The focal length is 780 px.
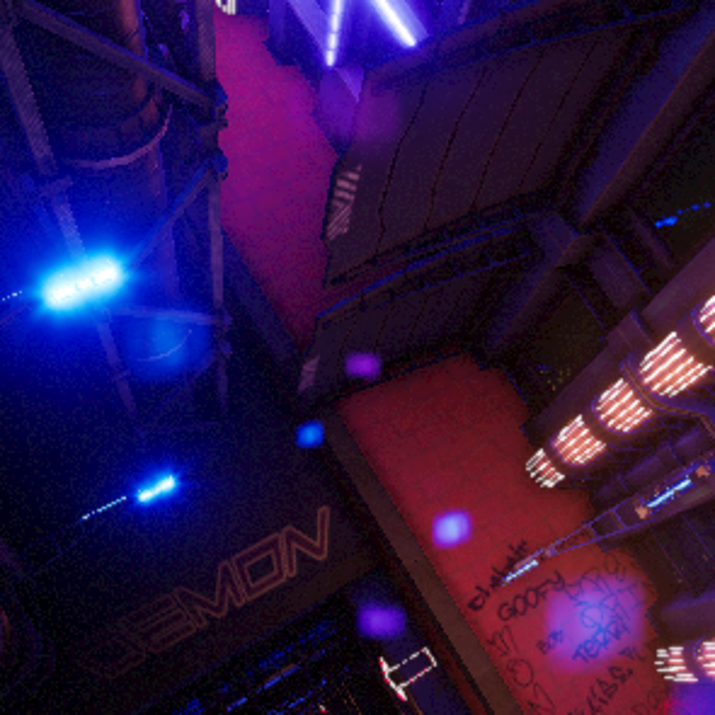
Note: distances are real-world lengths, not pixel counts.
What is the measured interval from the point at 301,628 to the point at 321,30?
14478 mm

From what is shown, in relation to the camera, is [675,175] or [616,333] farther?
[616,333]

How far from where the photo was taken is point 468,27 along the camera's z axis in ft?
27.8

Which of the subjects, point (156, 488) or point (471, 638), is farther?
point (156, 488)

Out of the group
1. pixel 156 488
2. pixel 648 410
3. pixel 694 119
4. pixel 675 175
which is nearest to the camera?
pixel 694 119

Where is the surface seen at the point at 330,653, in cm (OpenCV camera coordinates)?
(-73, 825, 2043)

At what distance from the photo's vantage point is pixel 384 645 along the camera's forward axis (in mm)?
16309

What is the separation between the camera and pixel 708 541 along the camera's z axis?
14.0 meters

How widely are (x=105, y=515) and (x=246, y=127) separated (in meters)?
9.48

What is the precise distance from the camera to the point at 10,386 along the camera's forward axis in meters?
18.1

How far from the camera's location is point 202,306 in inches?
564

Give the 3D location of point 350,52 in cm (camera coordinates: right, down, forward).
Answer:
(-12, -593, 1673)

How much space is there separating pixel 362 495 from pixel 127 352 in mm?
5295

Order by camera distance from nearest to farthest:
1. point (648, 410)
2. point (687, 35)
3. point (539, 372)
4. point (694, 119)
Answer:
point (687, 35) < point (694, 119) < point (648, 410) < point (539, 372)

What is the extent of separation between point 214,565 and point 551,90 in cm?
1135

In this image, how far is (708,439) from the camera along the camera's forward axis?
39.3 ft

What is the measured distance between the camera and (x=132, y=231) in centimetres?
1068

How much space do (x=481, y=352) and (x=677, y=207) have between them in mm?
6136

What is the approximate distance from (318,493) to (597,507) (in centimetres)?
615

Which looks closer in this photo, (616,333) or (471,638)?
(616,333)

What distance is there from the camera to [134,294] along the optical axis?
12040mm

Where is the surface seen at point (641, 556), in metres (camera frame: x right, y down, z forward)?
(5.99, 4.26, 15.80)

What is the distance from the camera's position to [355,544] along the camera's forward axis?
1696 centimetres
